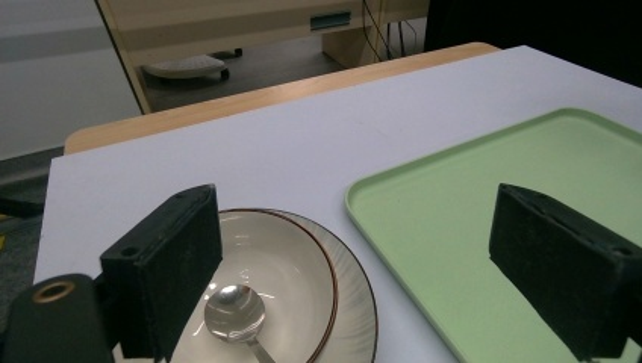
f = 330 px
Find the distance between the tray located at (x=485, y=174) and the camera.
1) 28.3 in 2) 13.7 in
2) 13.7 in
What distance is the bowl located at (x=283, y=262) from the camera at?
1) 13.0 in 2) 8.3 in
2) 8.3 in
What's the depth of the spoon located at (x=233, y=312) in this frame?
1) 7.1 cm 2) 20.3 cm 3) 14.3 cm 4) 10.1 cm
2) 20.3 cm
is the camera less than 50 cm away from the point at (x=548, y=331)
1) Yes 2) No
1) Yes
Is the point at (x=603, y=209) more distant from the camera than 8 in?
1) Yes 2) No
1) Yes
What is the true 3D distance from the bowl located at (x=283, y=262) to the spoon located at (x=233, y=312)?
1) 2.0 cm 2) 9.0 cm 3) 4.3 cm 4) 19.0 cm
3) 4.3 cm
